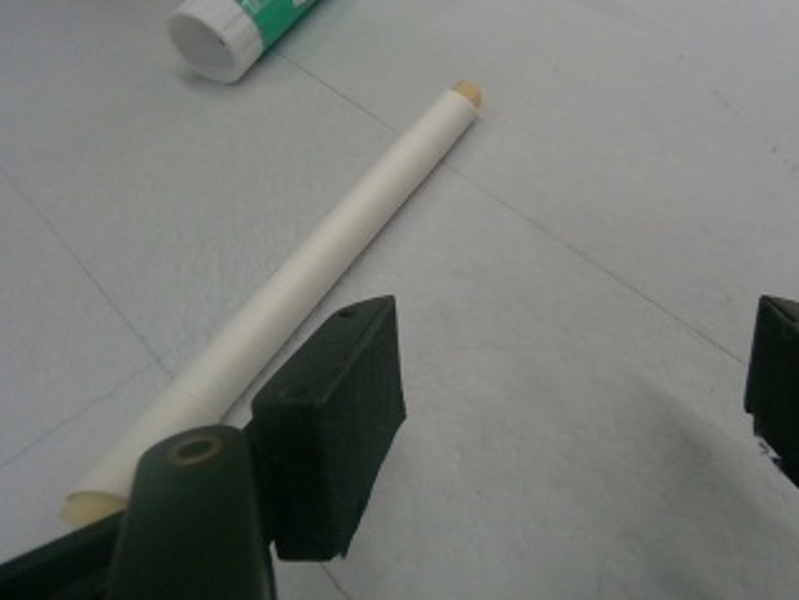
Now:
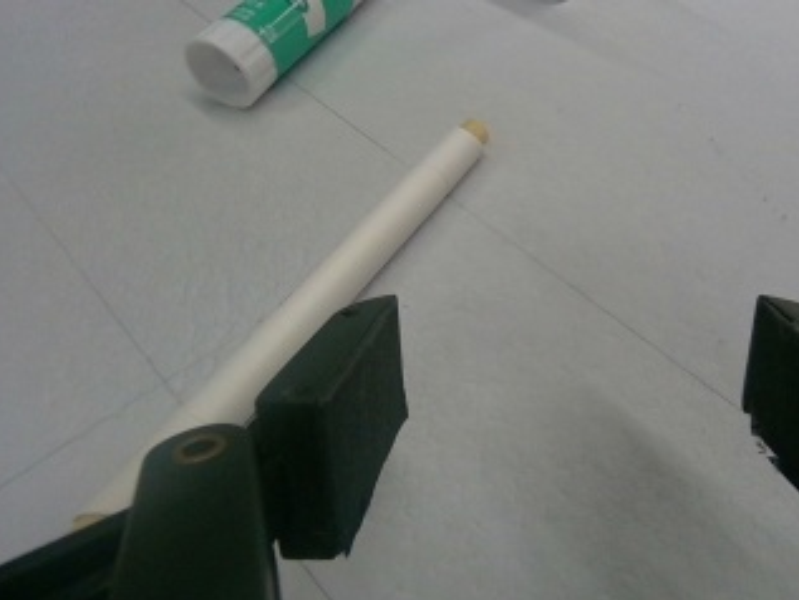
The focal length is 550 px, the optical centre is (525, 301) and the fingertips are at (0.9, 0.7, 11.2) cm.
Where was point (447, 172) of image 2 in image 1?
[439, 137]
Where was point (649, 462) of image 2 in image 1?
[654, 424]
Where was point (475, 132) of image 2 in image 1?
[467, 94]
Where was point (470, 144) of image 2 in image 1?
[462, 107]
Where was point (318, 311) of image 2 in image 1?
[309, 283]
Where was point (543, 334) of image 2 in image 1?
[542, 297]
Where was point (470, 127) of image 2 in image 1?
[461, 89]
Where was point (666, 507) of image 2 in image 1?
[674, 470]
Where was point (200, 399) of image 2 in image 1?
[191, 376]
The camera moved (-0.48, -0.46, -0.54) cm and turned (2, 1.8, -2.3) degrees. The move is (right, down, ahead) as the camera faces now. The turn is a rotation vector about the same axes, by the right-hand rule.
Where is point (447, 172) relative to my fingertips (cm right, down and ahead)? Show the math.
In image 1: (439, 137)
Lens distortion: small
With the camera's turn undone = (439, 137) rotated by (-2, -1.8, 2.3) degrees = (428, 153)
Shift in x = 428 - 447 = -19 px
Pixels from centre = 428 - 525 = -97 px
Depth = (focal length * move right - pixels from centre * move ahead) / shift = (550 * (-0.48) - (-97) * (-0.54)) / (-19) = (-264 - 52.38) / (-19) = -316.38 / (-19) = 16.7 cm
Right of the camera = (x - centre x) * depth / focal length = (447 - 525) * 16.7 / 550 = -2.4 cm
Down from the camera = (y - centre y) * depth / focal length = (172 - 301) * 16.7 / 550 = -3.9 cm
From the fingertips = (right, down, depth) - fingertips = (-2.4, -3.9, 16.7) - (0.9, 0.7, 11.2) = (-3.3, -4.6, 5.5) cm
Is that point where the fingertips would close? no
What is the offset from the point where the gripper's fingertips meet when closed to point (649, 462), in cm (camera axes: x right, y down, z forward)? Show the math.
In image 1: (654, 424)
Lens distortion: small
With the camera's turn undone = (654, 424) rotated by (-2, -1.8, 2.3) degrees = (632, 448)
Shift in x = 632 - 649 = -17 px
Pixels from centre = 632 - 525 = 107 px
Depth = (focal length * move right - pixels from centre * move ahead) / shift = (550 * (-0.48) - 107 * (-0.54)) / (-17) = (-264 - (-57.78)) / (-17) = -206.22 / (-17) = 12.1 cm
Right of the camera = (x - centre x) * depth / focal length = (649 - 525) * 12.1 / 550 = 2.7 cm
Down from the camera = (y - centre y) * depth / focal length = (462 - 301) * 12.1 / 550 = 3.5 cm
From the fingertips = (right, down, depth) - fingertips = (2.7, 3.5, 12.1) - (0.9, 0.7, 11.2) = (1.8, 2.8, 0.9) cm
Is that point where the fingertips would close? no
